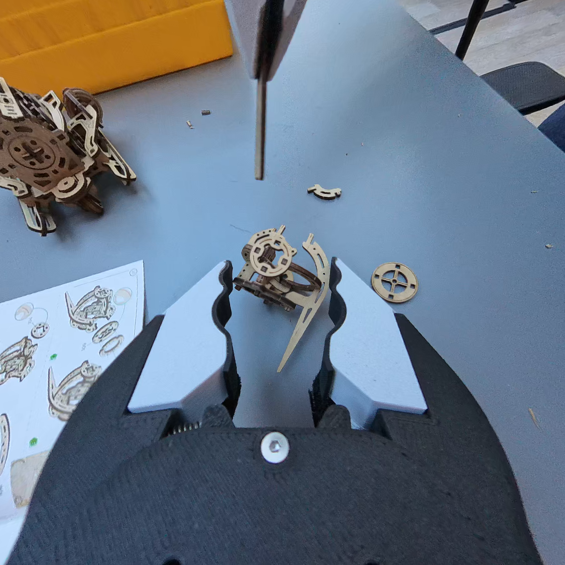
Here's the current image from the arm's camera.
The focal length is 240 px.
Input: distance from camera to the spot at pixel 555,80?
Output: 36.0 centimeters
Input: What's nearer the camera in this picture, the spot at pixel 31,463 or the spot at pixel 545,513?
Output: the spot at pixel 545,513
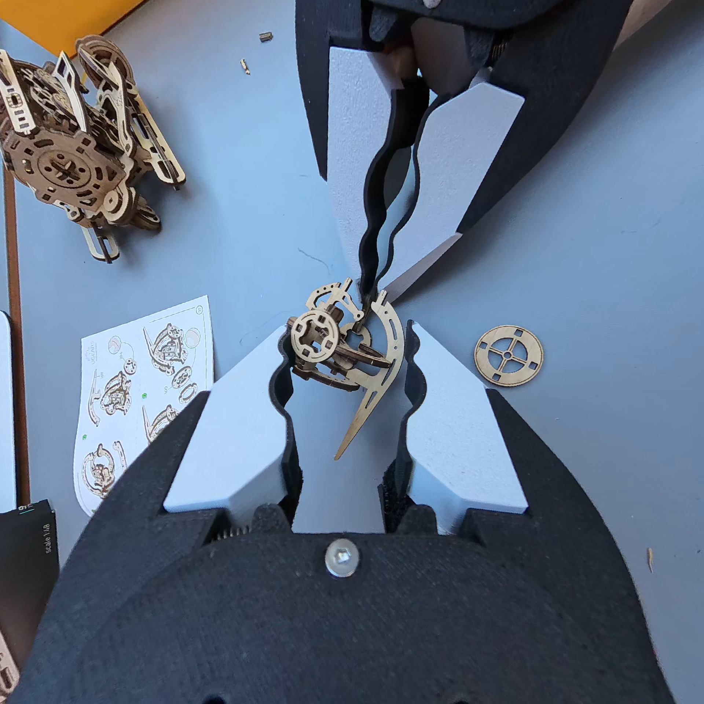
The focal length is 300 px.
Input: distance from camera to the spot at pixel 301,4?
Output: 9.1 centimeters
Input: What's nearer the camera in this picture, the spot at pixel 212,491 or the spot at pixel 665,457?
Output: the spot at pixel 212,491
